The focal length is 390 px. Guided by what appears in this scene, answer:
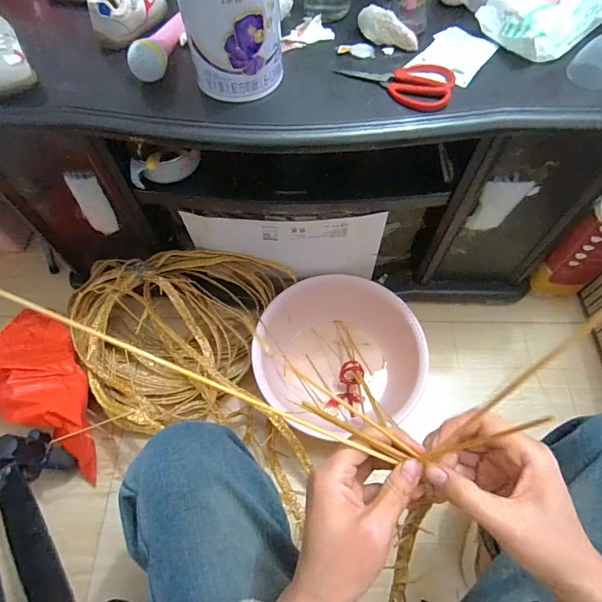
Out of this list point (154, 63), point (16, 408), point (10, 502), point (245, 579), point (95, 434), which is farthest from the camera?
point (95, 434)

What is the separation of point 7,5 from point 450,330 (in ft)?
3.886

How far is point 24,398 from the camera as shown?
0.702 m

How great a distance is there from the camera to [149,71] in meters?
0.544

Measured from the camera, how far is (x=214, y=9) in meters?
0.440

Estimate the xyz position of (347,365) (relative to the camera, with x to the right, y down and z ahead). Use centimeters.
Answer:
(10.3, 14.1, 87.9)

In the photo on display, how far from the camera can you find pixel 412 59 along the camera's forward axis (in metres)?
0.574

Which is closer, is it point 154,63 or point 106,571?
point 154,63

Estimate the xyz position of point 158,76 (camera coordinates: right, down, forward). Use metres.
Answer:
(-0.205, -0.321, 0.555)

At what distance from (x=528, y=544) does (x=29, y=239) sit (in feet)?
3.871

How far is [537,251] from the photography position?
34.29 inches

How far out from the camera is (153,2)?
60.7 cm

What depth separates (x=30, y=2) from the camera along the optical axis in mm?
795

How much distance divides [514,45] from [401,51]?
0.504ft

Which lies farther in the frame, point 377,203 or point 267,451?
point 267,451

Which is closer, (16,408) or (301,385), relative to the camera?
(16,408)

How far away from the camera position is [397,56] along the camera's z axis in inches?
22.82

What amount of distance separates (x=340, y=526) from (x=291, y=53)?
2.018 ft

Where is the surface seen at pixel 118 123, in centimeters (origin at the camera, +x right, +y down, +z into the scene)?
(-25.8, -25.1, 54.8)

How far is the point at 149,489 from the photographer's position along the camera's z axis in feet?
1.287

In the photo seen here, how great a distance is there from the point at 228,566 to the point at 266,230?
555mm

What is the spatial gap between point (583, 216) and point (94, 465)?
3.567ft

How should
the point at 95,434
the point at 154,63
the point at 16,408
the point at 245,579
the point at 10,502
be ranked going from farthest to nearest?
1. the point at 95,434
2. the point at 16,408
3. the point at 10,502
4. the point at 154,63
5. the point at 245,579
